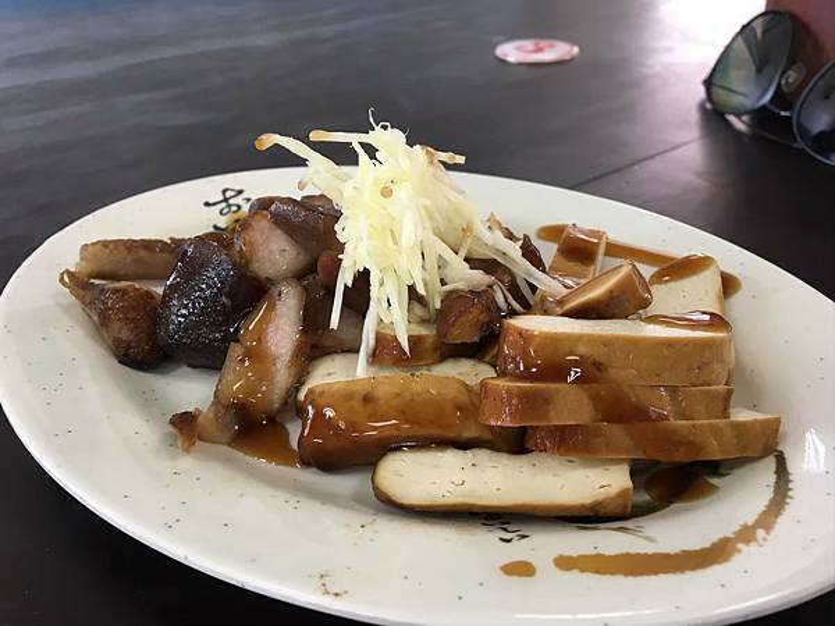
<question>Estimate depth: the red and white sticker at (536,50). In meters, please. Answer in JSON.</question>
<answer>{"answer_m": 0.885}</answer>
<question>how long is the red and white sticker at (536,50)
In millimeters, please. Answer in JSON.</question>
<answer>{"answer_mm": 50}</answer>
